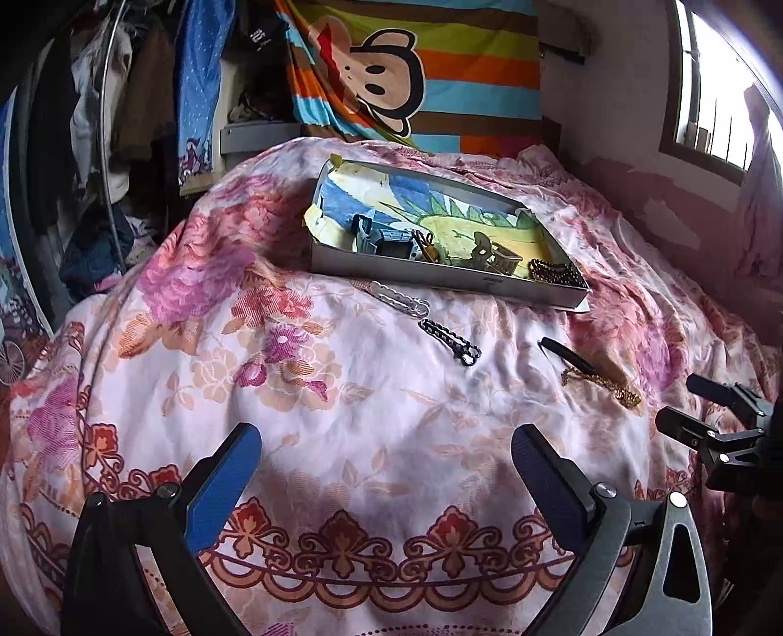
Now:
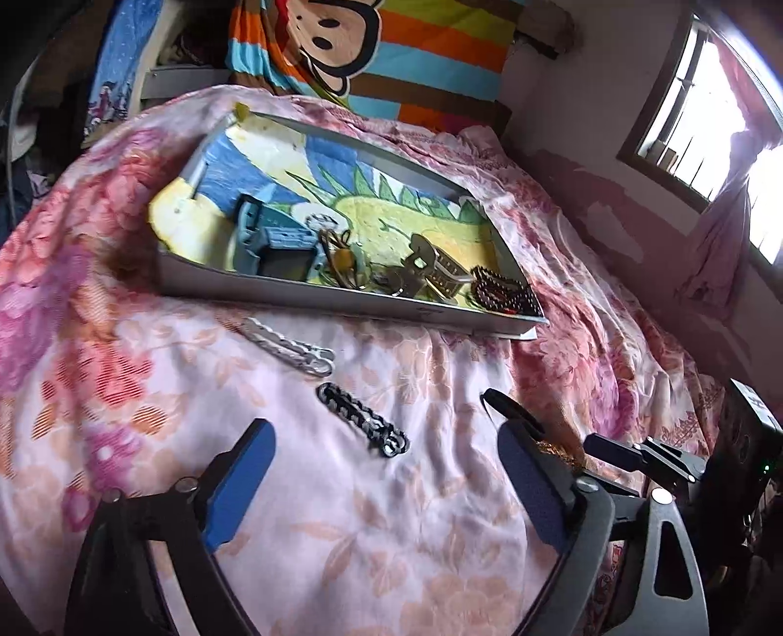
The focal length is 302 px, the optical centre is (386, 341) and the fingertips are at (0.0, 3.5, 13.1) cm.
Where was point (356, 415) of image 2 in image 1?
[444, 336]
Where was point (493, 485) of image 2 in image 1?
[544, 385]
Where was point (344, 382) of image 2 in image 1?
[436, 319]
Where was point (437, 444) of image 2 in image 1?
[502, 361]
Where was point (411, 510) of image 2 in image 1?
[483, 392]
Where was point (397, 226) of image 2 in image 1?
[467, 234]
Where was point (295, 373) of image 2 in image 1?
[404, 315]
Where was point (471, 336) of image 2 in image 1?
[531, 307]
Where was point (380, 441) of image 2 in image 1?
[461, 352]
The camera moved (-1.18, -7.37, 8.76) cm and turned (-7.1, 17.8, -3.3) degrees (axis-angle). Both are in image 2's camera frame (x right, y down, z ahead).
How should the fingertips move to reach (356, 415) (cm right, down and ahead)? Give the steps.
Match in image 1: (444, 336)
Lens distortion: small
Without the rotation = (444, 336) rotated by (7.1, -17.8, 3.3) degrees = (351, 299)
Shift in y = 299 - 415 = -116 px
Pixels from centre = 299 - 341 = -42 px
Depth = (focal length × move down - pixels from centre × move ahead) / shift = (302 × (-7.37) - (-42) × 8.76) / (-116) = (-2225.74 - (-367.92)) / (-116) = -1857.82 / (-116) = 16.0 cm
Right of the camera ≈ -1.6 cm
Down from the camera ≈ 4.1 cm
Offset = (right, down, depth) - fingertips = (-1.6, 4.1, 16.0) - (0.0, 3.5, 13.1) = (-1.6, 0.6, 2.9) cm
Between the fingers? no
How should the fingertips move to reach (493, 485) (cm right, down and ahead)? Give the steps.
Match in image 1: (544, 385)
Lens distortion: too large to triangulate
Depth ≈ 16.0 cm
Right of the camera ≈ 6.4 cm
Down from the camera ≈ 8.8 cm
Offset = (right, down, depth) - fingertips = (6.4, 8.8, 16.0) - (0.0, 3.5, 13.1) = (6.4, 5.3, 2.9) cm
Between the fingers? no
